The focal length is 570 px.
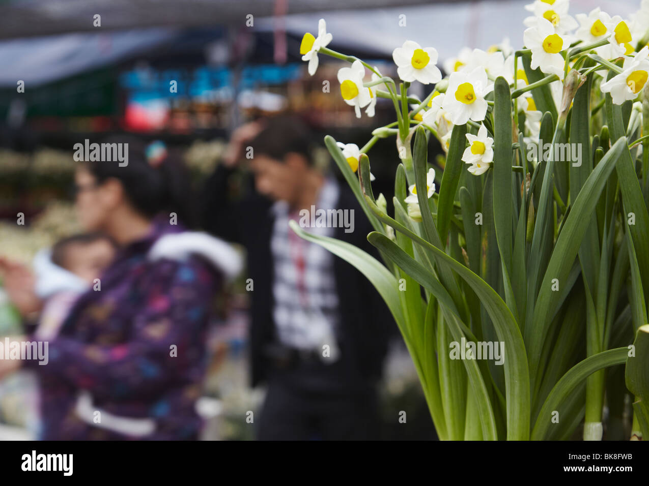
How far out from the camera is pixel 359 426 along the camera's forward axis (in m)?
1.97

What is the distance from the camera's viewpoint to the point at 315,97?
264 centimetres

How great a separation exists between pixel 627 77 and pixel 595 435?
0.29m

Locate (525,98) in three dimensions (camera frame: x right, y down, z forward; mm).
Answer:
(189, -136, 536)

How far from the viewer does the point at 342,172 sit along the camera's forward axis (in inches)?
20.6

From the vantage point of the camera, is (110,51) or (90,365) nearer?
(90,365)

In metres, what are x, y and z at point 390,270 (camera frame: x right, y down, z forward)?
(0.07, 0.03, 0.61)

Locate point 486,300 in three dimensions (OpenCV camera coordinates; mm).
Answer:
(127, 45, 448)

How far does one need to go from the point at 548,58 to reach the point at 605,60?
42 millimetres

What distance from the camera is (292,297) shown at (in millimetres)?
2000

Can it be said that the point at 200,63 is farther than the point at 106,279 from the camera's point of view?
Yes

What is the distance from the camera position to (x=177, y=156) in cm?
245

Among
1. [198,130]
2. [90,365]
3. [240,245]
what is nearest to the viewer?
[90,365]

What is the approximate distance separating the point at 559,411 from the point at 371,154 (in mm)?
2085

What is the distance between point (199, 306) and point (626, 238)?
4.47ft

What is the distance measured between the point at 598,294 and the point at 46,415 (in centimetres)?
159

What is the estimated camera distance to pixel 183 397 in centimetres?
168

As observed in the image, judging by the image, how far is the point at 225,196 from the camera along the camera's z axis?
2.51 meters

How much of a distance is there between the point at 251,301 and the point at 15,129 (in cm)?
239

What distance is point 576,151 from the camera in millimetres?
470

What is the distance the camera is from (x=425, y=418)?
2.35 meters

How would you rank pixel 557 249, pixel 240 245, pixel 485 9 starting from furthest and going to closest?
pixel 240 245 → pixel 485 9 → pixel 557 249

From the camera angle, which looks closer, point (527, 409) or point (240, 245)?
point (527, 409)
